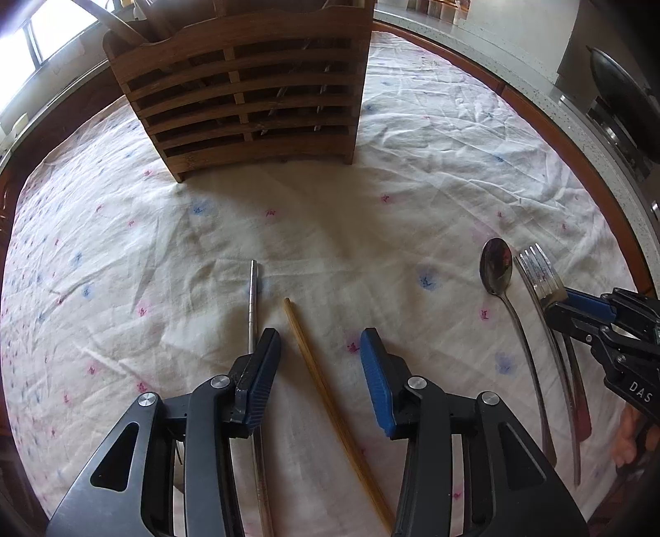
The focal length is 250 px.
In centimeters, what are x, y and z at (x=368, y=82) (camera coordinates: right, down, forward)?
(6.1, -22.4, 23.8)

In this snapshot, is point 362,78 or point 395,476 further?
point 362,78

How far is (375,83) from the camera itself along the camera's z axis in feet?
0.780

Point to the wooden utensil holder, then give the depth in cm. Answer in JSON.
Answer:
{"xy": [243, 87], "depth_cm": 11.4}

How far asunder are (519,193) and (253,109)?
0.229m

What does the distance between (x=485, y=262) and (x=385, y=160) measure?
10.6 cm

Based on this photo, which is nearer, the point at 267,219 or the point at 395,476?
the point at 395,476

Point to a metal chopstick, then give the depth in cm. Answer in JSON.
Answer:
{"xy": [252, 305], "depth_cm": 13.1}

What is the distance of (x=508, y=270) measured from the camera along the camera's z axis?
129 millimetres

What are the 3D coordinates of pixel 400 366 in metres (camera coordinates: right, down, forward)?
(0.033, 0.038, 0.092)

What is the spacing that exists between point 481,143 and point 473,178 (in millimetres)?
67

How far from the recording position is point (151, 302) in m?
0.132

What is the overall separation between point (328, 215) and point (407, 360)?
97 mm

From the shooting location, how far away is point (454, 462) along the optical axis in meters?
0.095

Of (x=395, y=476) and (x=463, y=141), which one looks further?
(x=463, y=141)

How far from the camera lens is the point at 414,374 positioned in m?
0.118

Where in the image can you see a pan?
(627, 95)

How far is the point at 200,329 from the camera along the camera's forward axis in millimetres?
126

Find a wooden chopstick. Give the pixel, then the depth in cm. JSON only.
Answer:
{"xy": [330, 396], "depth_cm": 11.4}

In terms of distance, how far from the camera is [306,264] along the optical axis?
0.142 metres

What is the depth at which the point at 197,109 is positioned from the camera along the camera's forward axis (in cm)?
12.2
